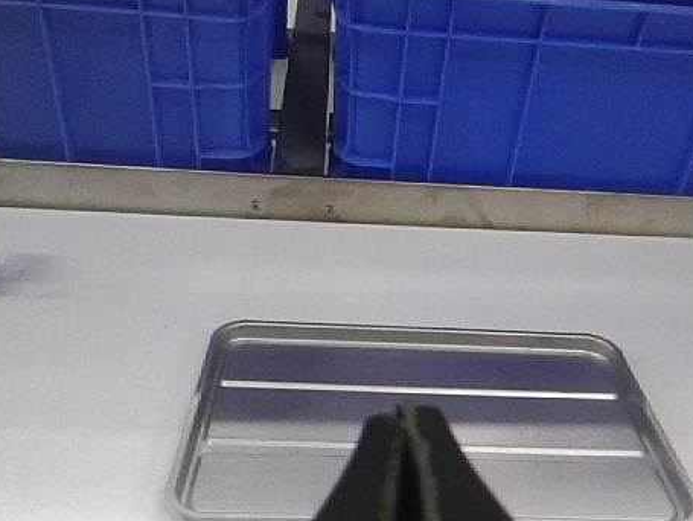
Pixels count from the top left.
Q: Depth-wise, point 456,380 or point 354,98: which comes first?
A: point 456,380
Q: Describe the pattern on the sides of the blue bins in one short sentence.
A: The sides have raised ribs that cross to form a grid.
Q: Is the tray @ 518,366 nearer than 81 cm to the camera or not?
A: yes
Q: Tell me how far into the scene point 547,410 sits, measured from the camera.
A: approx. 39.7 cm
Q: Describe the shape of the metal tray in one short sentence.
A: It is a shallow rectangle with rounded corners.
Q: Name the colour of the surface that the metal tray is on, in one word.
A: White
